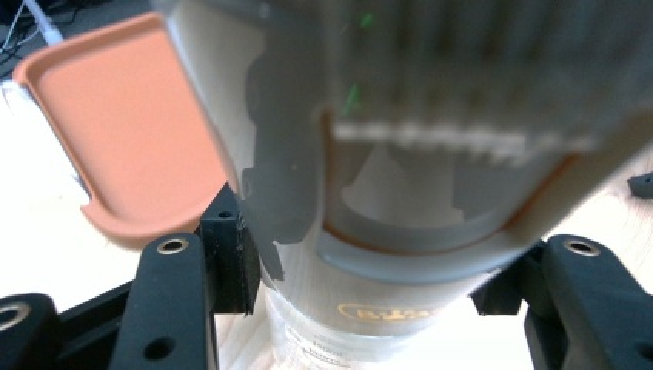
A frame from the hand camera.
**Question:** How far is point (x=40, y=36) from me, looking through this camera? Use a full sentence.
**Answer:** The image puts point (x=40, y=36) at a depth of 60.3 inches.

**Question:** Estimate the true distance between point (x=43, y=190) and point (x=133, y=125). Tell me briefly.
**Answer:** Straight-line distance, point (x=43, y=190) to point (x=133, y=125): 5.9 inches.

**Question:** What is the distance between the camera and point (x=170, y=178)? Use a full sentence.
**Answer:** The z-distance from the camera to point (x=170, y=178) is 6.4 inches.

**Question:** How far into the scene is point (x=133, y=125), counting from the camera? Use a full sentence.
**Answer:** From where the picture was taken, point (x=133, y=125) is about 7.3 inches away.

